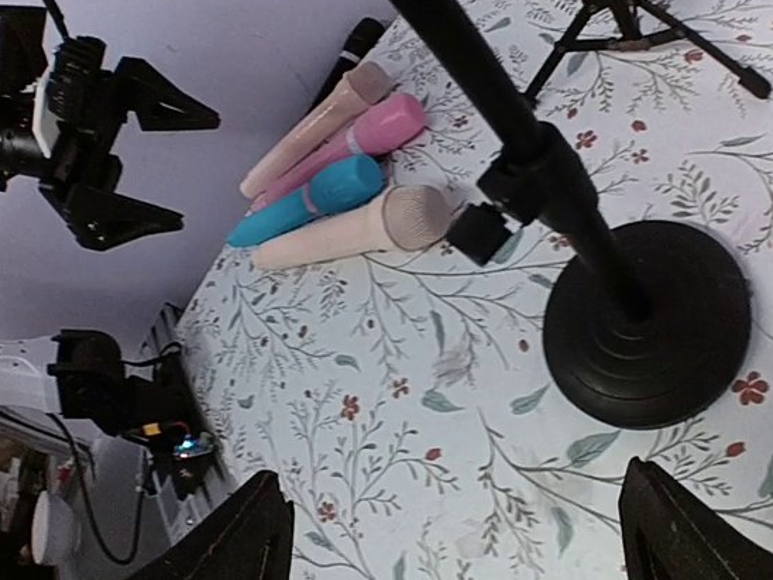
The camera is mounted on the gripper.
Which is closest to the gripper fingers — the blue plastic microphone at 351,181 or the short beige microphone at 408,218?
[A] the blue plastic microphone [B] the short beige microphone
[B] the short beige microphone
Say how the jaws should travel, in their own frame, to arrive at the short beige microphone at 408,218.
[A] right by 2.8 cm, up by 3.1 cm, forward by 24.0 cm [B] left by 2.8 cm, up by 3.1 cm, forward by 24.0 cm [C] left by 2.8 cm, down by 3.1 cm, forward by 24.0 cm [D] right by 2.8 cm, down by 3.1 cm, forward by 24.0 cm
[C] left by 2.8 cm, down by 3.1 cm, forward by 24.0 cm
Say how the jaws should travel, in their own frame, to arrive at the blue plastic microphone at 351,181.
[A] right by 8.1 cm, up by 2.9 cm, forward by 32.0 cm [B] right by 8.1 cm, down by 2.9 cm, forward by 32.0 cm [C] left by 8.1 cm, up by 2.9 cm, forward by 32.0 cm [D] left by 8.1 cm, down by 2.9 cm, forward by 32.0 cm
[D] left by 8.1 cm, down by 2.9 cm, forward by 32.0 cm
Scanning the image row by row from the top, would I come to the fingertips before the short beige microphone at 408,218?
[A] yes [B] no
[B] no
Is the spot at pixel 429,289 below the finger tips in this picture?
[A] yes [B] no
[B] no
